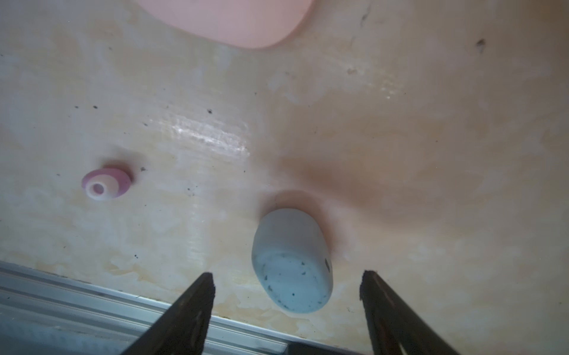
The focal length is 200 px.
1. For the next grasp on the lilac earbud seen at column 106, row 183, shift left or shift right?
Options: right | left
left
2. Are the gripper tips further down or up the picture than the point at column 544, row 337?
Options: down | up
up
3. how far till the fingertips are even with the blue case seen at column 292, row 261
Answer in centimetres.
0.7 cm
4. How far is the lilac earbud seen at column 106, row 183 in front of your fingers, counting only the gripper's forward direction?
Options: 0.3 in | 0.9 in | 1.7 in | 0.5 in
0.9 in
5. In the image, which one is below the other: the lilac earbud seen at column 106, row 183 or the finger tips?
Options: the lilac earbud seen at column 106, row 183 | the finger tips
the finger tips
